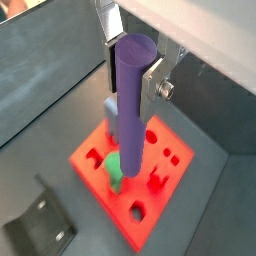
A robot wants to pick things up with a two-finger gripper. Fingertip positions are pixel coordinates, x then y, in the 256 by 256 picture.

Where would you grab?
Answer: [[142, 188], [170, 170]]

